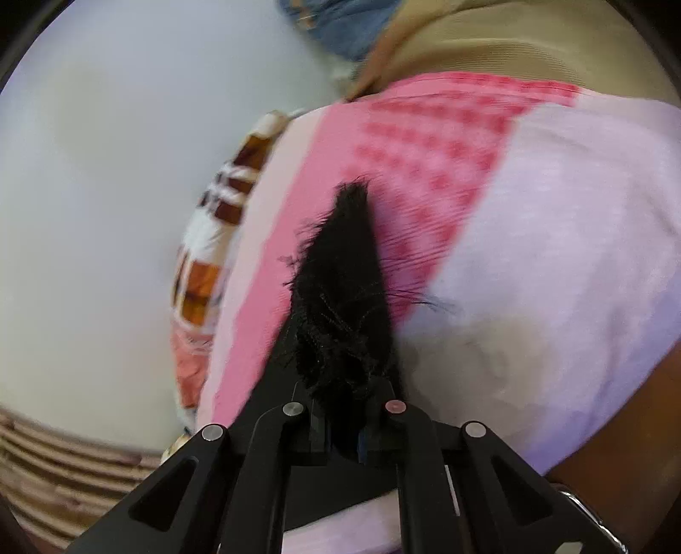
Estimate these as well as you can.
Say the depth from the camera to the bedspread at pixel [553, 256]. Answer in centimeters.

8.6cm

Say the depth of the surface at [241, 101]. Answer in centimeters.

51.0cm

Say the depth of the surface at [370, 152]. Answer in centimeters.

19.8cm

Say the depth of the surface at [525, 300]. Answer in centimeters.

9.6cm

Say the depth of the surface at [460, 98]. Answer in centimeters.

13.2cm

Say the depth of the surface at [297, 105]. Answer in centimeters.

57.8cm

